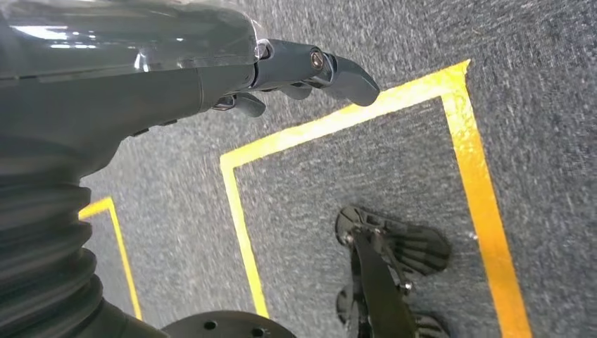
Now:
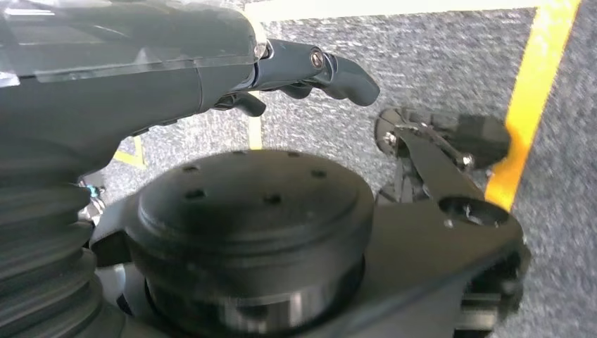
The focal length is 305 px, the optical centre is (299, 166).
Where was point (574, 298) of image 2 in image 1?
out of view
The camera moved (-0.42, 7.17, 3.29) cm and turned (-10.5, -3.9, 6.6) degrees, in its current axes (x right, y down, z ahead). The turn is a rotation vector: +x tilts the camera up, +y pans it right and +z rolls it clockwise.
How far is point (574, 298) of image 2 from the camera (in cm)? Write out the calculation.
Same point in image 1: out of view, so can't triangulate
Depth by eye ≈ 25.7 cm
